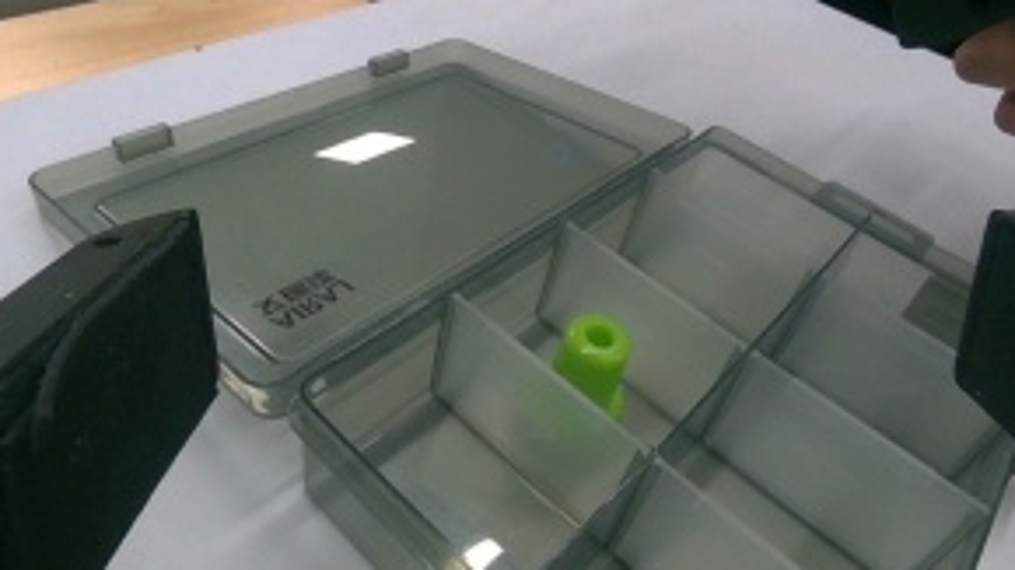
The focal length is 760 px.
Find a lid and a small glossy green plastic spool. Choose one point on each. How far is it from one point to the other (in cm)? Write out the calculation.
Lid: pixel (362, 180), depth ≈ 28.9 cm
Small glossy green plastic spool: pixel (593, 351), depth ≈ 19.4 cm
Difference across the image ≈ 9.1 cm
Depth difference = 28.9 − 19.4 = 9.5 cm
Distance = √(difference across the image² + depth difference²) = √(9.1² + 9.5²) = 13.2 cm
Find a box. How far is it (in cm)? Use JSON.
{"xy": [446, 201], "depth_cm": 29.0}
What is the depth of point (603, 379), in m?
0.20
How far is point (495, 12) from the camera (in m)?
0.43
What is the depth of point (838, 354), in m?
0.24
